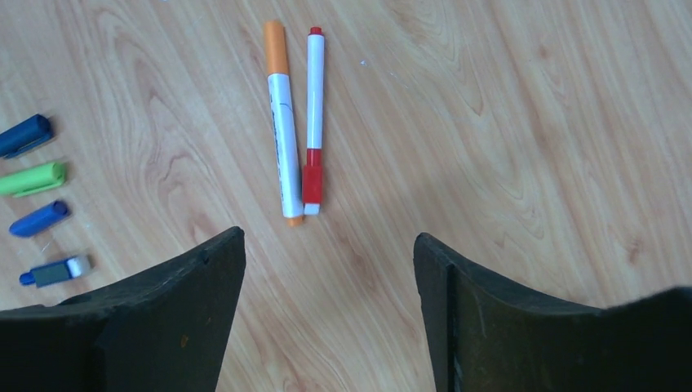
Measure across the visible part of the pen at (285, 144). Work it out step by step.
True size ≈ 12.3 cm
Endpoints: (272, 21), (294, 225)
Size in the image = sqrt((294 - 272)^2 + (225 - 21)^2) = 205 px
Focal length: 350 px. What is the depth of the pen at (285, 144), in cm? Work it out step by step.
Distance = focal length * true size / size in the image = 350 * 12.3 / 205 = 21.0 cm
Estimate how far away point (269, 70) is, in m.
0.207
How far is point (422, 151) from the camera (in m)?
0.225
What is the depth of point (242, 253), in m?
0.147
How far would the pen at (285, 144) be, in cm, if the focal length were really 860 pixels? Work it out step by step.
Distance = focal length * true size / size in the image = 860 * 12.3 / 205 = 51.6 cm
